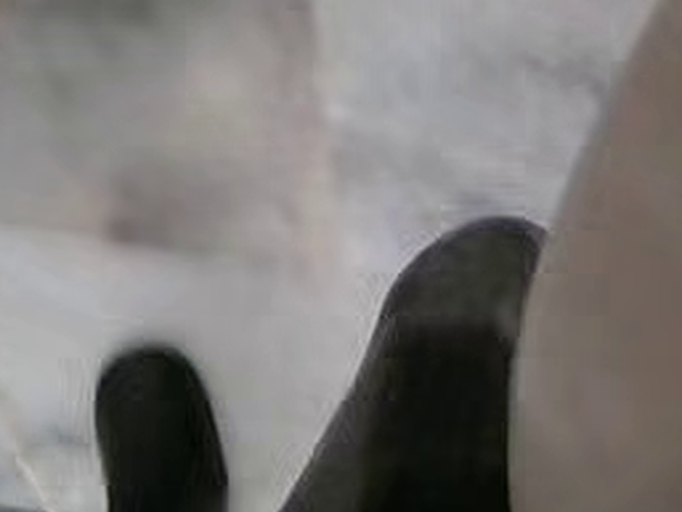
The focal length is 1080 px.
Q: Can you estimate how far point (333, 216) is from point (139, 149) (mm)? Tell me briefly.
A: Straight line: 127 mm.
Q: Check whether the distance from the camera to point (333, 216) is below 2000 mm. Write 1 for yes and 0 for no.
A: 1
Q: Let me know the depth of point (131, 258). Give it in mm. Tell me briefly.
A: Looks like 689 mm.
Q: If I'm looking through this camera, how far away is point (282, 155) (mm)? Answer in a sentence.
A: Point (282, 155) sits about 663 mm away.
